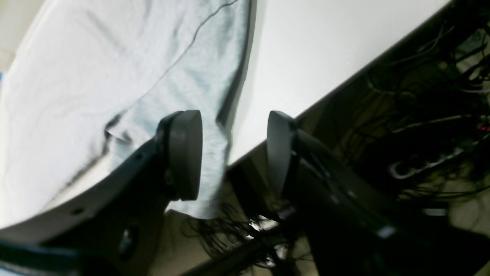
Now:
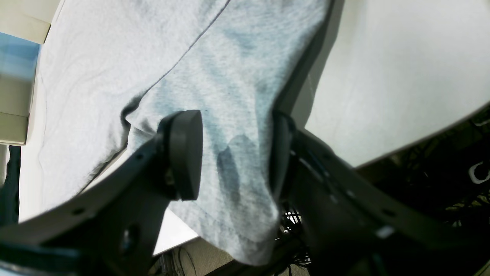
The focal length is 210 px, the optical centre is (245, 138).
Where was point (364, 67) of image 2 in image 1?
[270, 91]
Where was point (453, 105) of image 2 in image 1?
[307, 108]
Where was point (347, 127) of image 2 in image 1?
[263, 123]
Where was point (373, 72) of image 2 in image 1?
[273, 94]
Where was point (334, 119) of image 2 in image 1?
[256, 120]
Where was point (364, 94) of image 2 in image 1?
[270, 105]
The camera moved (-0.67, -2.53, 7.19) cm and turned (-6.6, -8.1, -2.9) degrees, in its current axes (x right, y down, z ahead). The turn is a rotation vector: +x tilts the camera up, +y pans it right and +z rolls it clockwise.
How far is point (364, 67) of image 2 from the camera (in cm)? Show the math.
Same point in image 1: (270, 91)
Lens distortion: small
With the camera's turn undone = (270, 91) rotated by (6.6, 8.1, 2.9) degrees = (305, 65)
Disparity in x = 305 − 364 = -59 px
Pixels from centre = 305 − 245 = 60 px
Depth = (focal length × move right − pixels from centre × move ahead) ÷ disparity = (210 × (-0.67) − 60 × 7.19) ÷ (-59) = (-140.7 − 431.4) ÷ (-59) = -572.1 ÷ (-59) = 9.7 cm
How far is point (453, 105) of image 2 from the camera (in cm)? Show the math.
Same point in image 1: (307, 108)
Lens distortion: small
With the camera's turn undone = (307, 108) rotated by (6.6, 8.1, 2.9) degrees = (345, 85)
Disparity in x = 345 − 453 = -108 px
Pixels from centre = 345 − 245 = 100 px
Depth = (focal length × move right − pixels from centre × move ahead) ÷ disparity = (210 × (-0.67) − 100 × 7.19) ÷ (-108) = (-140.7 − 719) ÷ (-108) = -859.7 ÷ (-108) = 8.0 cm
